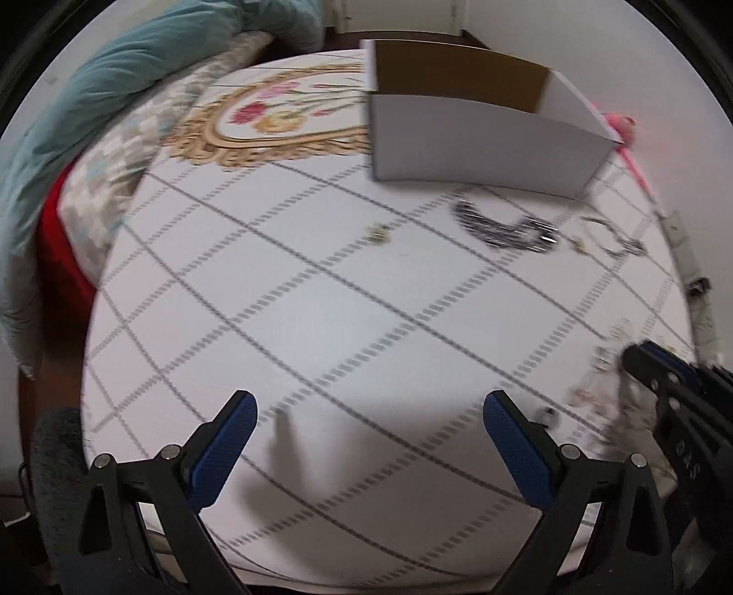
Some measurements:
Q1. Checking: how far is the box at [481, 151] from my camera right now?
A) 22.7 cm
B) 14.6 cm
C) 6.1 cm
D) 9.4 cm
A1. B)

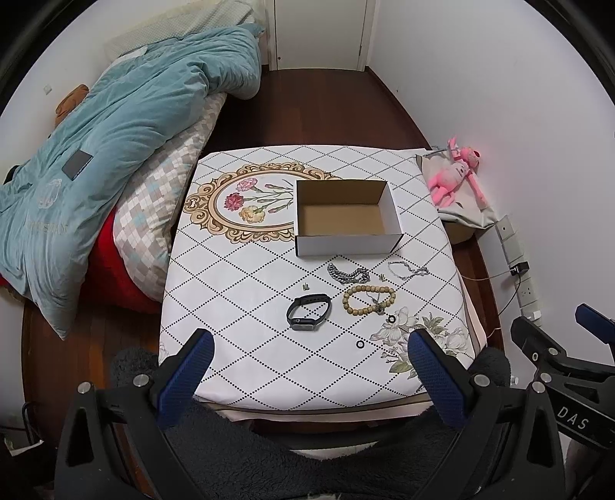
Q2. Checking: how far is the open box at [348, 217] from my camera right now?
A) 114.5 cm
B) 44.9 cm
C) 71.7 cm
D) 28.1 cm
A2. B)

